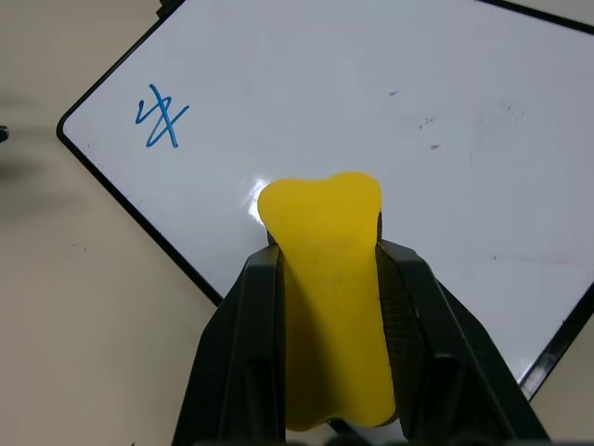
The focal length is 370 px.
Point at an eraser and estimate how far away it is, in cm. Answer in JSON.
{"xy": [329, 297], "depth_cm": 9.1}
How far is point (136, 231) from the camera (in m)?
0.19
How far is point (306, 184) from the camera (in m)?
0.11
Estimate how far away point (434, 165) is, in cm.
16.2
